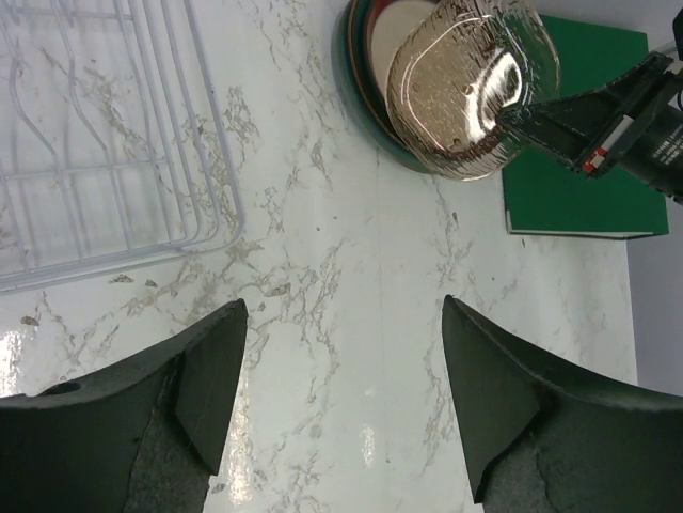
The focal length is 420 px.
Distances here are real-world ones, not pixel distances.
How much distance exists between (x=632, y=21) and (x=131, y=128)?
722mm

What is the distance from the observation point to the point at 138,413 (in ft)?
0.240

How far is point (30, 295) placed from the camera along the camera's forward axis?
0.930 ft

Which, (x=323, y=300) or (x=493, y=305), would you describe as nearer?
(x=323, y=300)

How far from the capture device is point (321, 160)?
41.2cm

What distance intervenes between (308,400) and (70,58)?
0.336m

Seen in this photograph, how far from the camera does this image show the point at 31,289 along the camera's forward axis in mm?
284

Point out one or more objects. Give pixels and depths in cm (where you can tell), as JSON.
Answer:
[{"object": "flat green board", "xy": [576, 192], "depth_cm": 57.9}, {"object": "clear dish rack", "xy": [96, 139]}, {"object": "green plate", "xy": [344, 65], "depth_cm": 40.6}]

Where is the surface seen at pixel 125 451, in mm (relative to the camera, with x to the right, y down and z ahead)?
(-37, 32, 69)

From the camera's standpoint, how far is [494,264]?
52.7 cm

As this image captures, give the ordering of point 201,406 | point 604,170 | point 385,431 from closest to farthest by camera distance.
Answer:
1. point 201,406
2. point 604,170
3. point 385,431

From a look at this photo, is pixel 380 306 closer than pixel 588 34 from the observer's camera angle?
Yes

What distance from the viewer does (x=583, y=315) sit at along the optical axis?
618 millimetres

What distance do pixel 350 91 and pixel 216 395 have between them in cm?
35.9

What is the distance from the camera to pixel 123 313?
312mm

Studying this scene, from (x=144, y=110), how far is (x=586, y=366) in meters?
0.648

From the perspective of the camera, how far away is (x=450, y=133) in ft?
1.333

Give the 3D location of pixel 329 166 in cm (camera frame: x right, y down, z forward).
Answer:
(-1.8, -9.1, 41.6)
